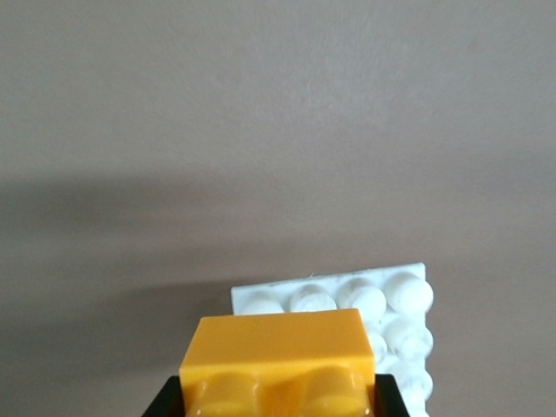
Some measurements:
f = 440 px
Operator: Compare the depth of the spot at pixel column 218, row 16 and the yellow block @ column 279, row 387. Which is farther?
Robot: Looks like the spot at pixel column 218, row 16.
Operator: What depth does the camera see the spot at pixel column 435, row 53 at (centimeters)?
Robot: Roughly 26.6cm.
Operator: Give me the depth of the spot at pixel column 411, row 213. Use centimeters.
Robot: Estimated at 27.9cm.
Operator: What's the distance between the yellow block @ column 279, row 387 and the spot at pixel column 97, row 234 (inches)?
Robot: Somewhere around 6.3in.
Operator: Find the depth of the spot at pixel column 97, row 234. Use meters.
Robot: I'd estimate 0.253m.
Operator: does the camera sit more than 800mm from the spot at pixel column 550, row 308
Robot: Nope
